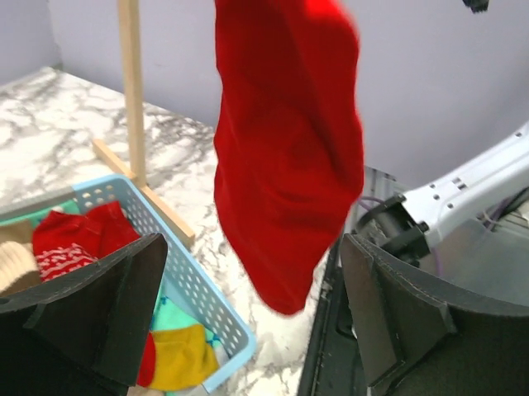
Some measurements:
Which of the gripper's sides, left or right, faces away from the red sock seen at (67, 239) from the wrist camera's view? right
Would nudging the red sock seen at (67, 239) a little to the right in the camera's view make the gap between the red sock seen at (67, 239) and the gripper larger or smaller? smaller
